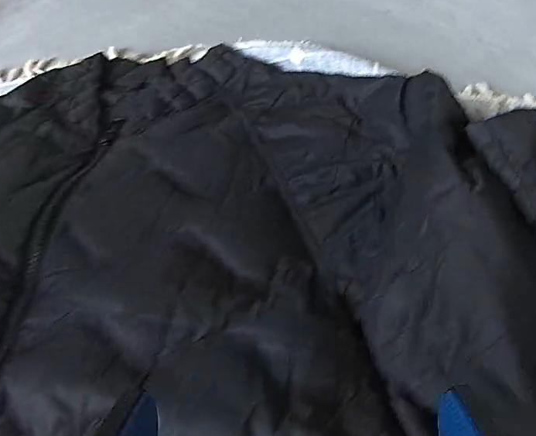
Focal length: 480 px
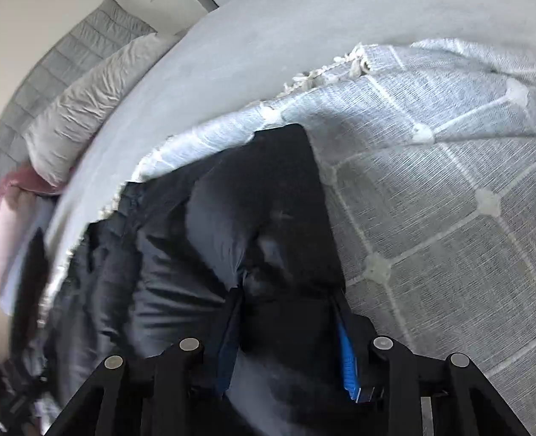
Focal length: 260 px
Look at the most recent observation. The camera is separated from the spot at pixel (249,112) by 19.7 centimetres.
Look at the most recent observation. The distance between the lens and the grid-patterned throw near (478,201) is 9.6 centimetres.
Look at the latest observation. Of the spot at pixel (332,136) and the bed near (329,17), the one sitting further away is the bed near (329,17).
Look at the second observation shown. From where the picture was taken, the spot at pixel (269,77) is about 26.8 centimetres away.
